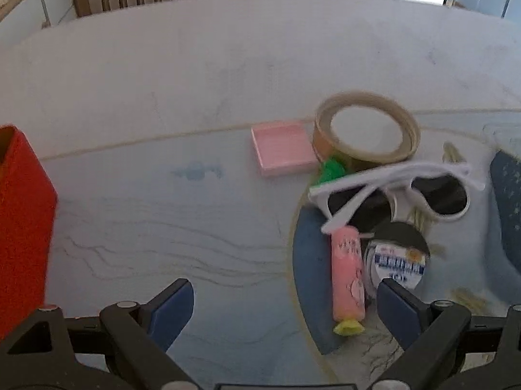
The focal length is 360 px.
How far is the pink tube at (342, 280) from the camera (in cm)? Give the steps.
Real size ≈ 1.6 cm
Opposite edges: (331, 281), (362, 280)
Size in the image = √((362 - 331)² + (281 - 280)²) = 31 px
Depth = focal length · real size / size in the image = 360 · 1.6 / 31 = 18.6 cm
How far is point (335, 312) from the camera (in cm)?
17.2
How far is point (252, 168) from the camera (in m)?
0.244
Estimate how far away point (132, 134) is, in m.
0.262
